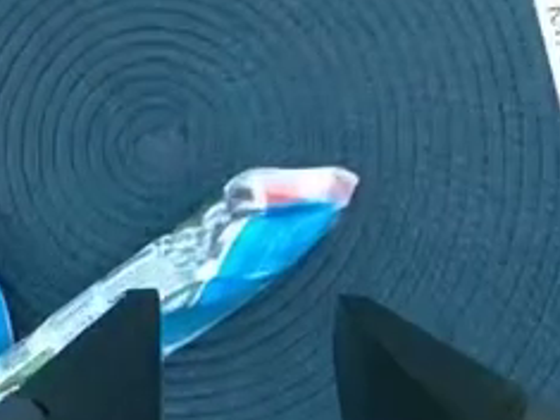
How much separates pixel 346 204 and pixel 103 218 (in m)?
0.074

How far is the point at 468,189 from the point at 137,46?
10.9 cm

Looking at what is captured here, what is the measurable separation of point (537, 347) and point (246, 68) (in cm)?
11.9

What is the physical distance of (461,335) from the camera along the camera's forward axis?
236 millimetres

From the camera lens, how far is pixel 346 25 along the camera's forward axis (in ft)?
0.777

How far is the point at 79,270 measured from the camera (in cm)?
23.4

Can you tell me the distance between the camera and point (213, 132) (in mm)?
236

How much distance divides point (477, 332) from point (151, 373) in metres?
0.164

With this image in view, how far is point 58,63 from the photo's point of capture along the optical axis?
9.26 inches

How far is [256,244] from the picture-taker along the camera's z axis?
211mm

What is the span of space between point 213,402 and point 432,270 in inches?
3.01

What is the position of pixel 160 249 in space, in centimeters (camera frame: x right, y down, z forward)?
(-3.4, 1.1, 21.6)

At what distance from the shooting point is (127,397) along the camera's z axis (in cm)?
7.3

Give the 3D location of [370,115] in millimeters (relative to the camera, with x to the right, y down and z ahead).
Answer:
(26, -29, 237)

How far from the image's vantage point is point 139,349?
83 mm

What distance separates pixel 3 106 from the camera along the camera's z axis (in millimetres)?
235

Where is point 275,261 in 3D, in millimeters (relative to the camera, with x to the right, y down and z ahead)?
(-2, 14, 212)

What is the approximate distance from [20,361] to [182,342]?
0.046m
